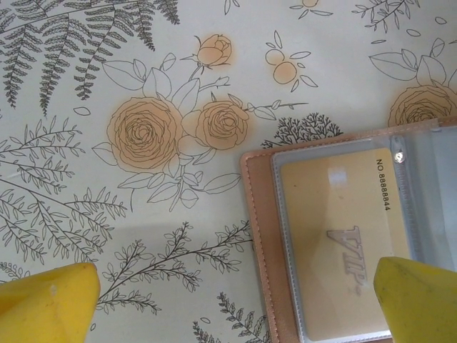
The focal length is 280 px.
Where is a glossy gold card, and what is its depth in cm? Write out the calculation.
Location: (345, 214)
Edges: (293, 253), (405, 235)
Apparent span = √((405 - 293)² + (253 - 235)²) = 113 px
Real span ≈ 5.7 cm
Distance = focal length · real span / apparent span = 280 · 5.7 / 113 = 14.1 cm
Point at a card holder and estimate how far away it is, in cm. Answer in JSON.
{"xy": [355, 199], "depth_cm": 13.7}
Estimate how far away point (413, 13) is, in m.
0.15
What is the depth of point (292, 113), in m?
0.14
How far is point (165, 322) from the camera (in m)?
0.14
